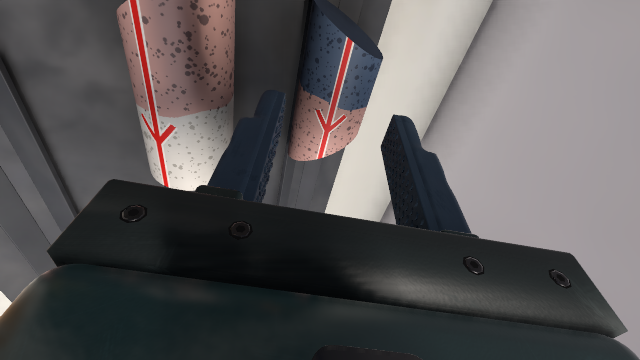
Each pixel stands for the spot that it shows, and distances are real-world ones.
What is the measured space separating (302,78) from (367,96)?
37 millimetres

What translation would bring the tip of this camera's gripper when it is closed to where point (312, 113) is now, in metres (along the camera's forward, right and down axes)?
(0.015, -0.012, -0.007)

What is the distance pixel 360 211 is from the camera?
33.8 cm

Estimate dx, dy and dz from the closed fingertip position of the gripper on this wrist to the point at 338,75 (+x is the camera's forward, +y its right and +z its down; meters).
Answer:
(-0.002, 0.001, -0.022)

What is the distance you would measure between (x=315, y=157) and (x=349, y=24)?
7.4cm

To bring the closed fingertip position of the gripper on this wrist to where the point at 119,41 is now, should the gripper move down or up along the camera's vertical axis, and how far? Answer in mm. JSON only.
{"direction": "up", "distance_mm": 32}

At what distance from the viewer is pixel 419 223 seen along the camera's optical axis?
95 mm

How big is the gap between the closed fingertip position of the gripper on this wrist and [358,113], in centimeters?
2.4

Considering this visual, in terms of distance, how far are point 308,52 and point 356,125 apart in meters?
0.048

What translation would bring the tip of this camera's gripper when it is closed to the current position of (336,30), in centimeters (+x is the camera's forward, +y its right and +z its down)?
(-1.4, 0.0, -3.8)

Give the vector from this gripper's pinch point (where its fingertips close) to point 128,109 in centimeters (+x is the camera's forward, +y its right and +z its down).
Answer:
(0.4, -10.6, -0.7)

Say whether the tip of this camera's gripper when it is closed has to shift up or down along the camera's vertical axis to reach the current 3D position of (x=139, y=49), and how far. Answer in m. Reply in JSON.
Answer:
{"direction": "up", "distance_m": 0.017}

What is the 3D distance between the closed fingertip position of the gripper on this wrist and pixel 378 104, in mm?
99

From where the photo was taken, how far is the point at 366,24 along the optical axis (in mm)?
180

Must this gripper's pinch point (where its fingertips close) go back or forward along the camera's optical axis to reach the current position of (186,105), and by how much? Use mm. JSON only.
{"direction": "back", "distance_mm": 29}

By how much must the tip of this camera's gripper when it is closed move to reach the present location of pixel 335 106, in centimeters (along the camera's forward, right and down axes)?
(0.9, 0.0, -0.9)

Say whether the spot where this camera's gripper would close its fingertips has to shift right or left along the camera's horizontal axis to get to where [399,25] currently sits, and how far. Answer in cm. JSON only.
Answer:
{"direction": "right", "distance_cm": 4.4}

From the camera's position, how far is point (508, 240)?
0.780 ft

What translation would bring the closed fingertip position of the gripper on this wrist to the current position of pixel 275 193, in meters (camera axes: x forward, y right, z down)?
(0.097, -0.045, 0.041)

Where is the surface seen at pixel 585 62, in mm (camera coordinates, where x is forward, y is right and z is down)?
(179, 159, -70)
